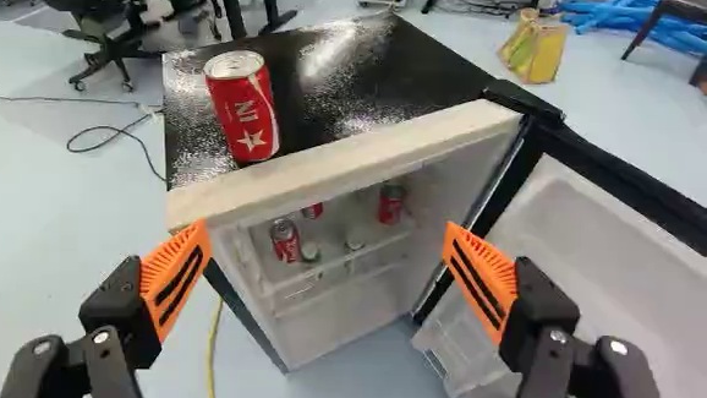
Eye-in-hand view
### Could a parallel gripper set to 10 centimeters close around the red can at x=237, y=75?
yes

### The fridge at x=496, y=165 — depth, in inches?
roughly 17.4 inches

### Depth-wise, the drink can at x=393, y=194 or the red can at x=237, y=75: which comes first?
the red can

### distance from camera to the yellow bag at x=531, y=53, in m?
roughly 1.842 meters

